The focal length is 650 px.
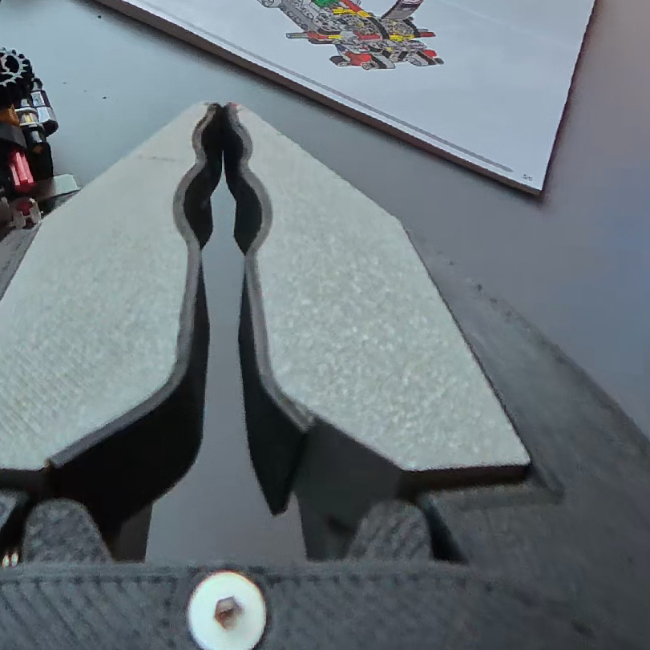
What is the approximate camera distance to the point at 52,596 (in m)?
0.054

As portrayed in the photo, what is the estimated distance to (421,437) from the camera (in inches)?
2.93

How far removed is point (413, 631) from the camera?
0.058m

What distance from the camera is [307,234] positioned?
0.096m

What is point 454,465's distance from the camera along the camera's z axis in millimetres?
73

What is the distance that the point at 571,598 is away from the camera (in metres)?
0.065

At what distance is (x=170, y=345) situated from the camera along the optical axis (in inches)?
3.07

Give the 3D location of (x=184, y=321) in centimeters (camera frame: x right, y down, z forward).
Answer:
(-1.8, -0.1, 8.1)

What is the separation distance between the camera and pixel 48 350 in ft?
0.247

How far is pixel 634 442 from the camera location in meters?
0.078
